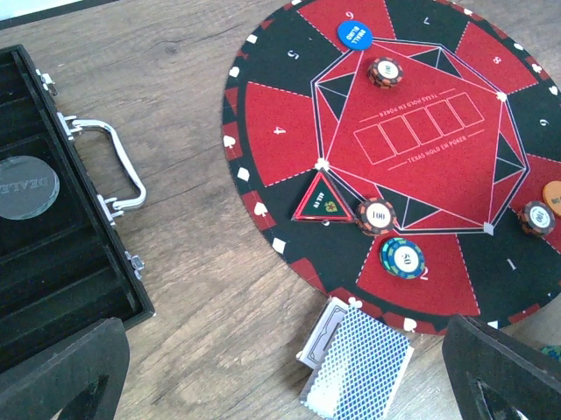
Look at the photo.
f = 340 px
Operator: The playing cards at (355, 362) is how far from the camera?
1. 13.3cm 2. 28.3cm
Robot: 2. 28.3cm
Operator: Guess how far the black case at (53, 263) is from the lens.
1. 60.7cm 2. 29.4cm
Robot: 2. 29.4cm
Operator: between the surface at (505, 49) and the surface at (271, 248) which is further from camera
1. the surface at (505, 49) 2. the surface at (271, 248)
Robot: 1. the surface at (505, 49)
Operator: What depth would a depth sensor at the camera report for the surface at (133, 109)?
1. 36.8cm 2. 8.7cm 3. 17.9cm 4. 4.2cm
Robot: 1. 36.8cm
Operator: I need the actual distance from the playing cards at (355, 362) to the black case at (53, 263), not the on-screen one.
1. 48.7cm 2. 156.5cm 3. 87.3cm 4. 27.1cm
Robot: 4. 27.1cm
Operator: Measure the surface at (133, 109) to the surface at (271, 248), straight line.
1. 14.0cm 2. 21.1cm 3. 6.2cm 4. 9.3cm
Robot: 2. 21.1cm
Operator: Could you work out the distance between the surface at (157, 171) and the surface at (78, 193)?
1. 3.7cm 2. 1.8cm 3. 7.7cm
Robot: 3. 7.7cm
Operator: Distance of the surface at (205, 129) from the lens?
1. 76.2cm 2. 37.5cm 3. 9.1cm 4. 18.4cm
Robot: 2. 37.5cm
